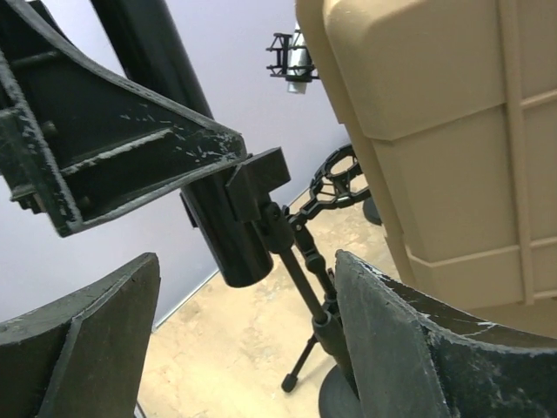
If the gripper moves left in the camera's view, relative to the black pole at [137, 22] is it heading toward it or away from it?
toward it
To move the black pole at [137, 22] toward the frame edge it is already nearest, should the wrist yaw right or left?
right
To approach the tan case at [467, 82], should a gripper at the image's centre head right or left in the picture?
right
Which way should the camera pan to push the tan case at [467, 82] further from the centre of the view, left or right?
left
